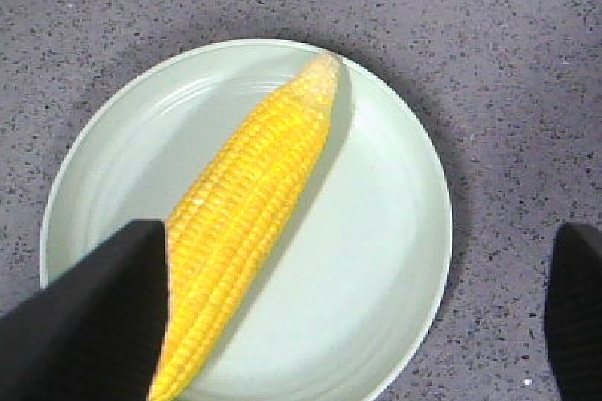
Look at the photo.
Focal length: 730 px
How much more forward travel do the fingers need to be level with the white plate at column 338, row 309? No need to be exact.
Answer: 7in
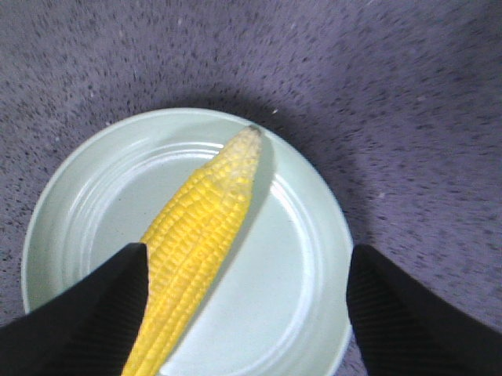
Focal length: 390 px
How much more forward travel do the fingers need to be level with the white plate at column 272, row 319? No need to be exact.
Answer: 3in
